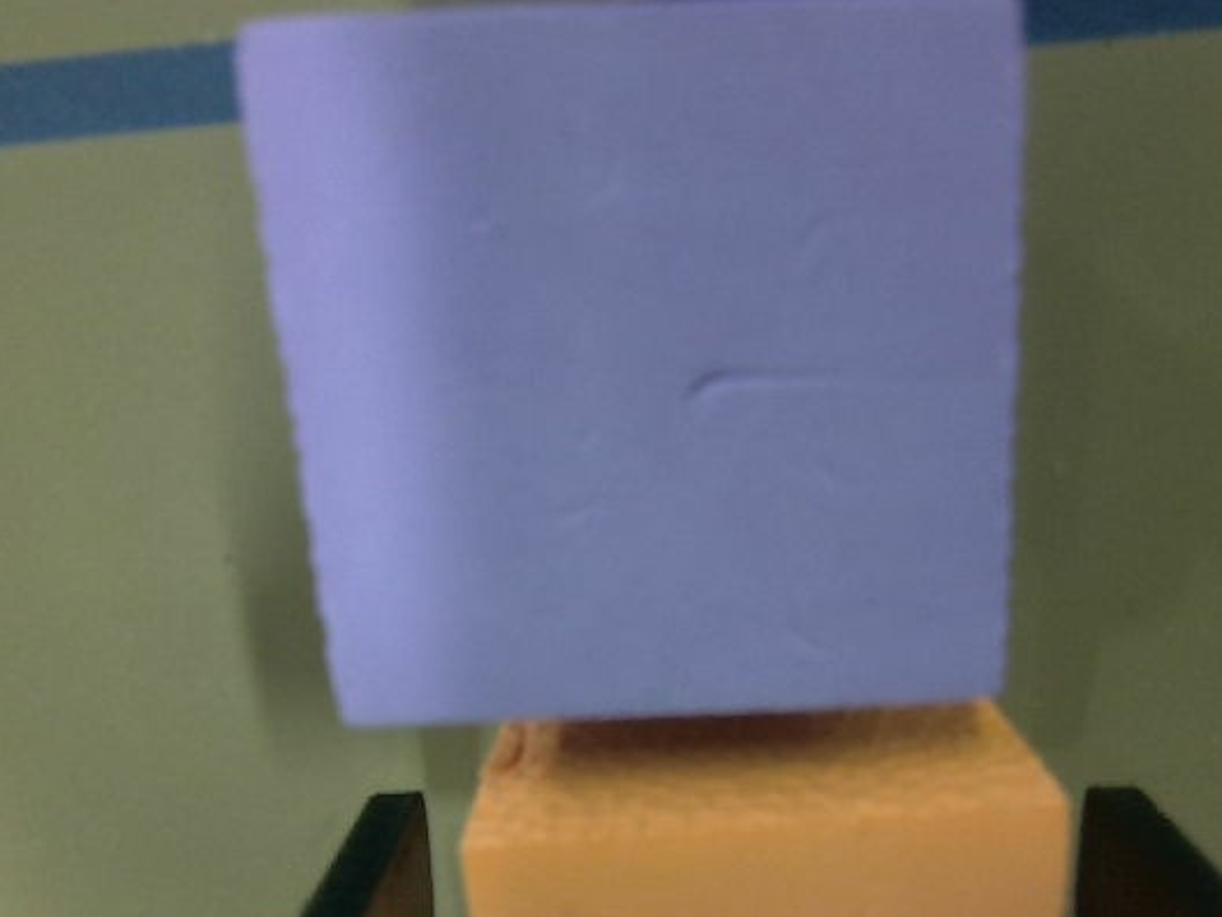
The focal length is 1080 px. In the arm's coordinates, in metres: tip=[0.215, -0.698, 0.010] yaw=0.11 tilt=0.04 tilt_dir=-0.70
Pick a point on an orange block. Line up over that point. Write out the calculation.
Orange block: pixel (757, 911)
Spot straight below the gripper: (754, 812)
Error right in the image ≈ -0.003 m
Error up in the image ≈ 0.014 m (measured in the arm's xy plane; from this camera angle, the point appears below the landing spot)
Image right, in the arm's axes = (cos(yaw), sin(yaw)) = (cos(0.11), sin(0.11)) = (0.994, 0.110)
Image up, in the arm's axes = (-sin(yaw), cos(yaw)) = (-0.110, 0.994)
Move = error right × image right + error up × image up = -0.003 × (0.994, 0.110) + 0.014 × (-0.110, 0.994) = (-0.005, 0.014) m
New position = tip + move = (0.215, -0.698) + (-0.005, 0.014) = (0.210, -0.684) m
Distance to move = √((-0.005)² + 0.014²) = 0.015 m
Lined up before moving (within 0.02 m)? 0.015 < 0.02, so yes
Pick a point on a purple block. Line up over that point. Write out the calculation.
Purple block: pixel (644, 285)
Spot straight below the gripper: (754, 812)
Error right in the image ≈ -0.013 m
Error up in the image ≈ 0.075 m
Image right, in the arm's axes = (cos(yaw), sin(yaw)) = (cos(0.11), sin(0.11)) = (0.994, 0.110)
Image up, in the arm's axes = (-sin(yaw), cos(yaw)) = (-0.110, 0.994)
Move = error right × image right + error up × image up = -0.013 × (0.994, 0.110) + 0.075 × (-0.110, 0.994) = (-0.021, 0.073) m
New position = tip + move = (0.215, -0.698) + (-0.021, 0.073) = (0.194, -0.625) m
Distance to move = √((-0.021)² + 0.073²) = 0.076 m
Lined up before moving (within 0.02 m)? 0.076 ≥ 0.02, so no
